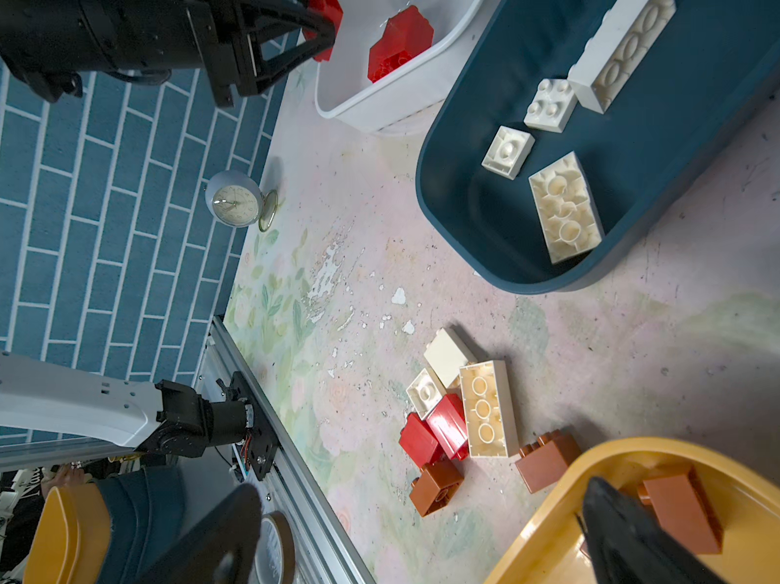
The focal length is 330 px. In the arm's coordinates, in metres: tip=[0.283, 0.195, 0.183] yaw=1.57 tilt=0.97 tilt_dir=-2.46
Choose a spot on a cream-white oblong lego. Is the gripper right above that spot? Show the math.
Cream-white oblong lego: pixel (635, 21)
Where the gripper would land: (588, 436)
Gap right in the picture ≈ 0.064 m
Gap up in the picture ≈ 0.229 m
Picture right, in the arm's axes = (cos(yaw), sin(yaw)) = (cos(1.57), sin(1.57)) = (0.001, 1.000)
Picture up, in the arm's axes = (-sin(yaw), cos(yaw)) = (-1.000, 0.001)
Move = gap right × picture right + gap up × picture up = 0.064 × (0.001, 1.000) + 0.229 × (-1.000, 0.001) = (-0.229, 0.064) m
New position = tip + move = (0.283, 0.195) + (-0.229, 0.064) = (0.054, 0.259) m
Distance to move = √((-0.229)² + 0.064²) = 0.238 m
Lined up (within 0.02 m)? 0.238 ≥ 0.02, so no
